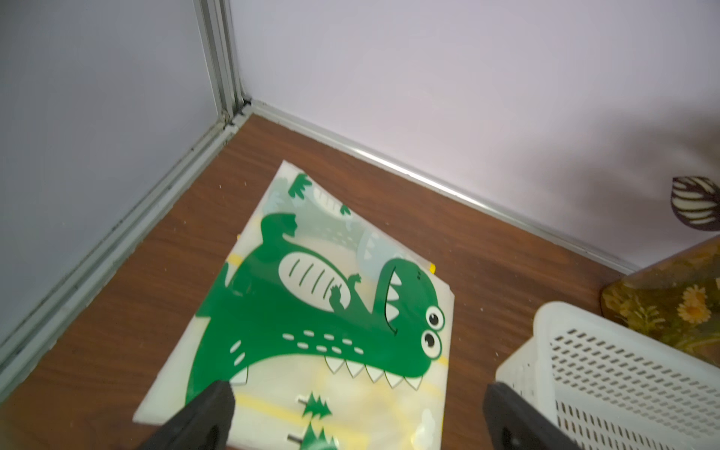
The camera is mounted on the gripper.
Prompt: Give the sideways, vertical and forward/back distances from the fingertips to the basket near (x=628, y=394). Reply in plain English.
Response: Measured from the fingertips in the gripper frame, the basket lies 292 millimeters right, 172 millimeters down and 112 millimeters forward.

Prompt: Is the gap between the fingertips and the dinosaur bag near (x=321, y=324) smaller than 50 millimeters?
Response: No

